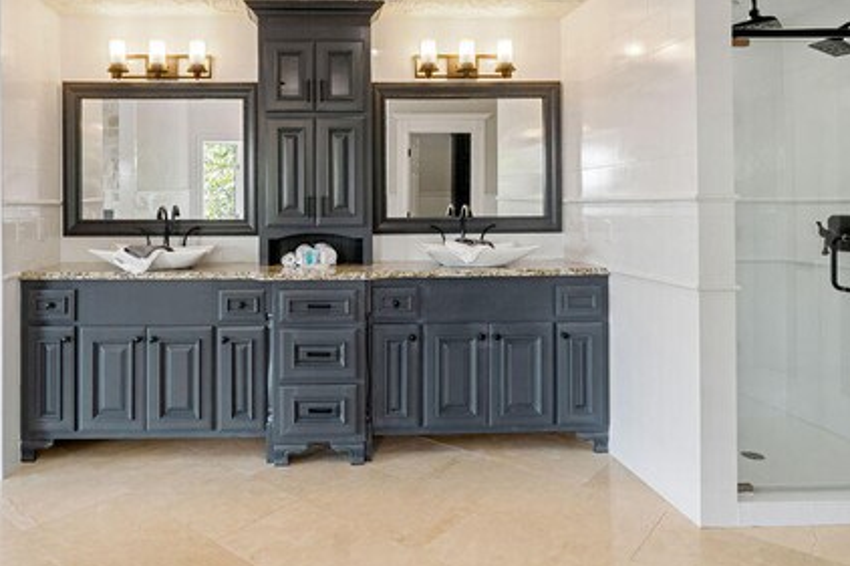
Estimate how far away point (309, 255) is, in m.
3.52
